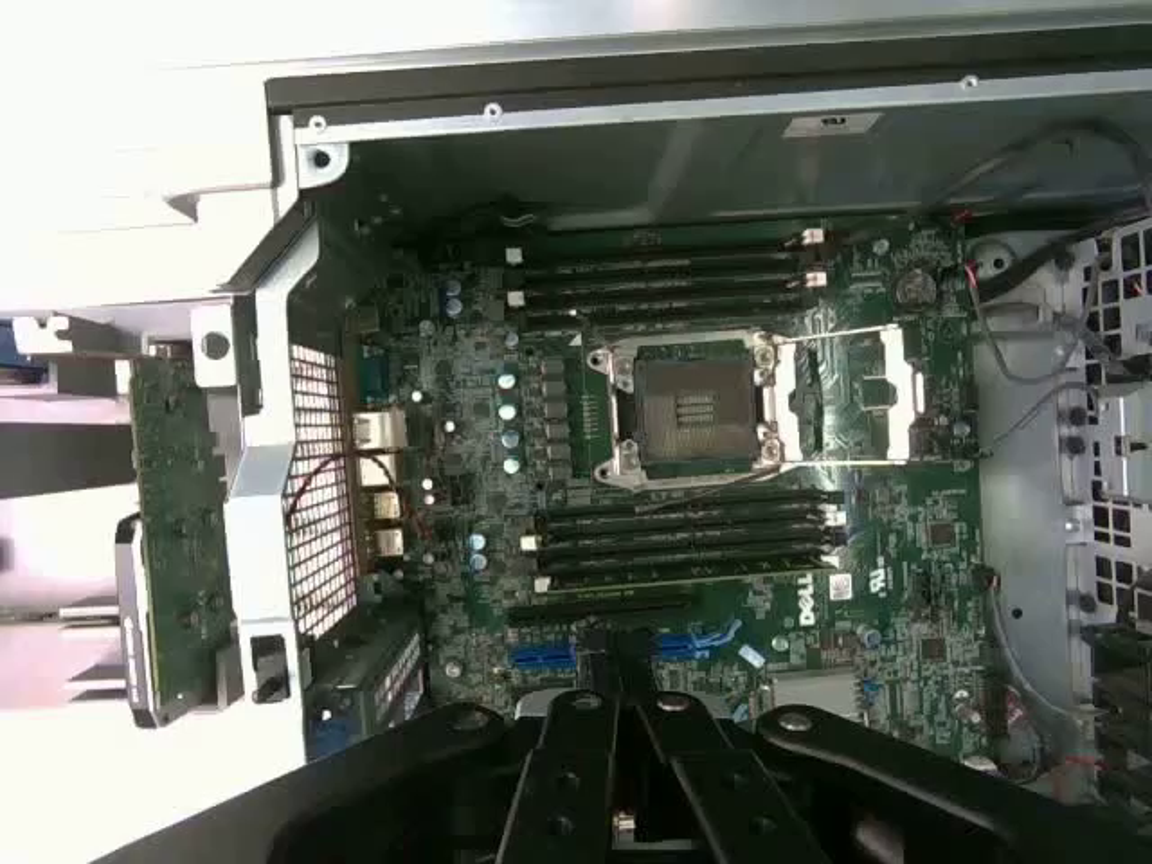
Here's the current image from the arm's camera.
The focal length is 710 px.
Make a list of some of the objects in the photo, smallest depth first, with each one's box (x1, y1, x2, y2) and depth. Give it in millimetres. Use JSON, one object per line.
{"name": "green expansion card", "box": [117, 358, 232, 727], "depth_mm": 304}
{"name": "green motherboard", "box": [356, 221, 990, 758], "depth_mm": 350}

